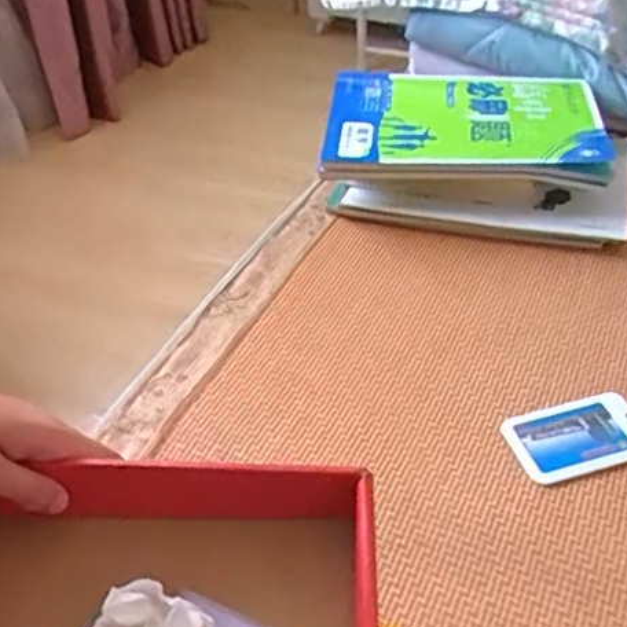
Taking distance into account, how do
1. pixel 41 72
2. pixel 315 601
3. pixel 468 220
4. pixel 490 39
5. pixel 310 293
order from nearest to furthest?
1. pixel 315 601
2. pixel 310 293
3. pixel 468 220
4. pixel 490 39
5. pixel 41 72

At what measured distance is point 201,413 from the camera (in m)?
0.64

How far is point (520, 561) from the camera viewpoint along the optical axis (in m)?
0.52

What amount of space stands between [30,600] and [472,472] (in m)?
0.32

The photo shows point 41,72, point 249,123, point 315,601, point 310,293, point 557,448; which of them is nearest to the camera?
point 315,601

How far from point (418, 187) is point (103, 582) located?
0.56m

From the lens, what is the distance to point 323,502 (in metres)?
0.42

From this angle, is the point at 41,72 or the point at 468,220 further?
the point at 41,72

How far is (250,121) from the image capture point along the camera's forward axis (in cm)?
218.3

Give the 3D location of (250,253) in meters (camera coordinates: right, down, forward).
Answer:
(-0.064, -0.061, 0.822)

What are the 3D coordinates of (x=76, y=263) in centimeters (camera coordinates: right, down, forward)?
(-59.4, -12.3, 202.4)

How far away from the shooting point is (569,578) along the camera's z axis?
0.51m

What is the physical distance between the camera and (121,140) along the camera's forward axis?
2.18 meters

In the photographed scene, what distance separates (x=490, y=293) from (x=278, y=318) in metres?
0.20

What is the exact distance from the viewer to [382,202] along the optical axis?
84.7cm

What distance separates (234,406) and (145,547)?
0.23 m

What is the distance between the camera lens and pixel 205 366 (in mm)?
684

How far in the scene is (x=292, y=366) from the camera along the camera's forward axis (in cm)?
67.9

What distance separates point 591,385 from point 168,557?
15.32 inches

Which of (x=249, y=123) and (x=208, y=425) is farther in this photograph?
(x=249, y=123)

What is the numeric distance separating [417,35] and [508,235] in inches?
14.53

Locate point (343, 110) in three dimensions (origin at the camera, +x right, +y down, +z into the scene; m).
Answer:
(0.035, -0.229, 0.904)

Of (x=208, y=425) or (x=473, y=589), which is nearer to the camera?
(x=473, y=589)
